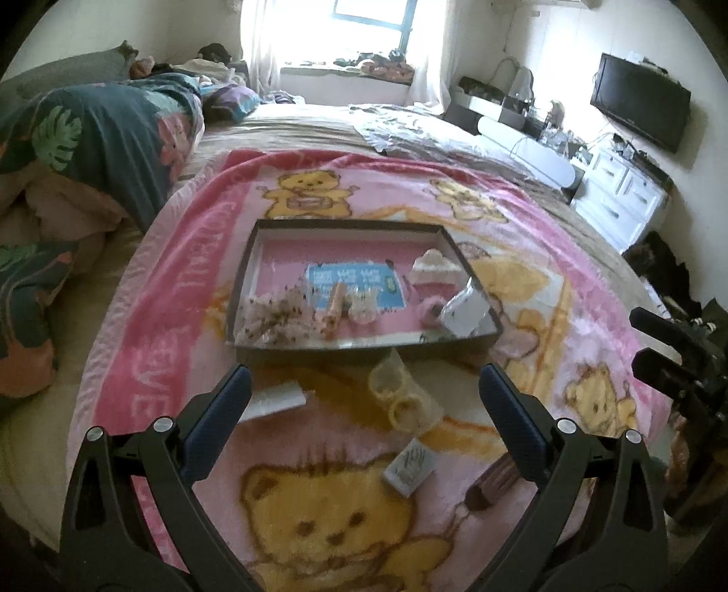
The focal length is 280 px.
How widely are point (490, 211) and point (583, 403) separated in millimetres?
491

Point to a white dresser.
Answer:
(628, 201)

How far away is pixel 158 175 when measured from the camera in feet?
1.159

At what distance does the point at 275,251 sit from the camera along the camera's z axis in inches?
15.59

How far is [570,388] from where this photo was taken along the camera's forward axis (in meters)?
0.285

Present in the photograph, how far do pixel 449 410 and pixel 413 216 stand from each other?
0.379m

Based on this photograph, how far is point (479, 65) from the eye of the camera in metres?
2.080

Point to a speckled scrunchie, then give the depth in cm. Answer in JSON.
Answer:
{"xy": [273, 317], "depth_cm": 28.5}

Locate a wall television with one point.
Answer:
(642, 107)

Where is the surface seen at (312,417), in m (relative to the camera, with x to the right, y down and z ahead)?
(-0.047, 0.117, 0.236)

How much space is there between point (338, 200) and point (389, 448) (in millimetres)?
448

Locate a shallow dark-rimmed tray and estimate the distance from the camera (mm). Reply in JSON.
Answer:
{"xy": [346, 223], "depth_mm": 425}

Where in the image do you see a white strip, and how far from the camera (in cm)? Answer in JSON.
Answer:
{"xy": [278, 399], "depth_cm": 22.8}

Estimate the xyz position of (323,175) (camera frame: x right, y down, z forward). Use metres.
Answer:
(-0.091, -0.263, 0.599)

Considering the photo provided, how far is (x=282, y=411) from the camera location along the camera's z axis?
235 millimetres

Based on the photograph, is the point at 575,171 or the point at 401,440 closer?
the point at 401,440

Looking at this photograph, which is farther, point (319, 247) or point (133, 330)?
point (319, 247)

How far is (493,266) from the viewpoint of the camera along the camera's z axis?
45.8cm

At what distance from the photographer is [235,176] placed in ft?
1.746

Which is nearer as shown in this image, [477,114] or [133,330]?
[133,330]

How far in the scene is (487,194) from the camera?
702 mm

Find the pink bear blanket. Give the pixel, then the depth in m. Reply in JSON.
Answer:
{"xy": [191, 283], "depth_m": 0.331}

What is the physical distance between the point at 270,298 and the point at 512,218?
1.963 feet
